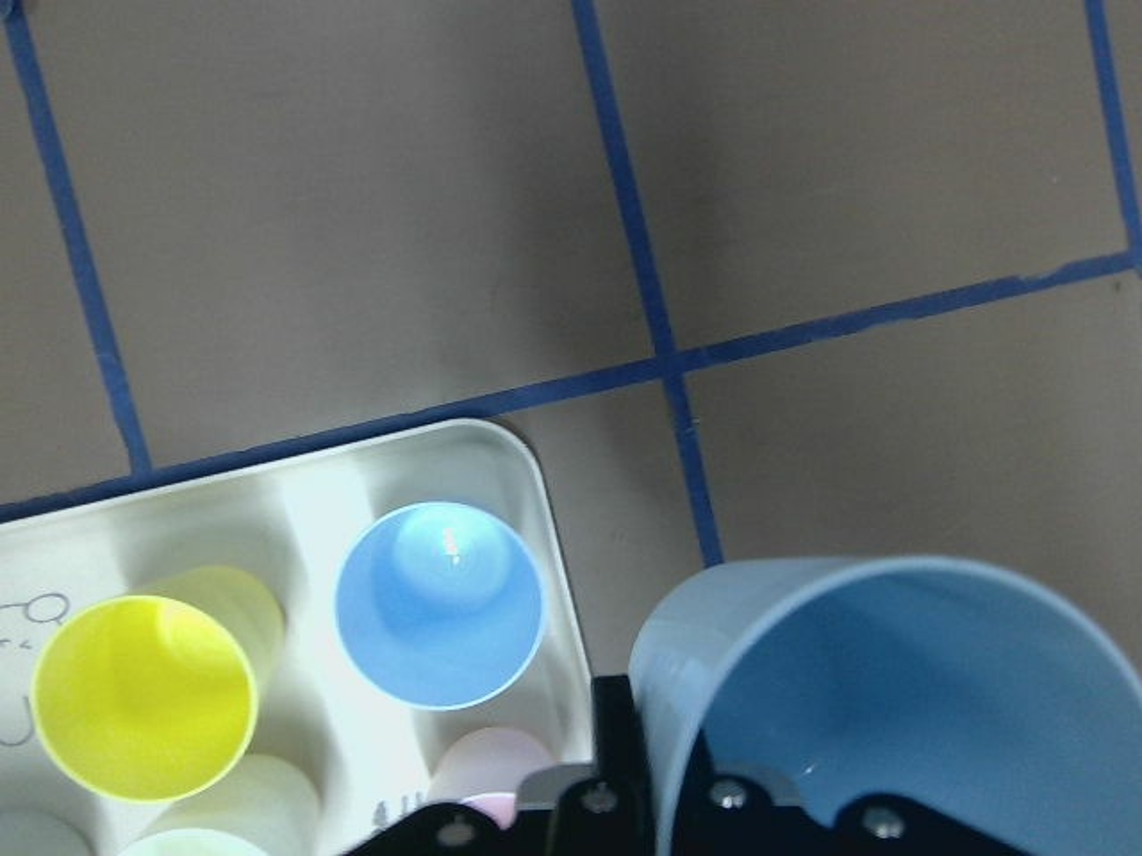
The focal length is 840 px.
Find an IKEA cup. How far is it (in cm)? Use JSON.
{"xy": [148, 685], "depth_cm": 33.1}
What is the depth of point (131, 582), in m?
0.36
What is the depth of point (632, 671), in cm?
17.0
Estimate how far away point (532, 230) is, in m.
0.37
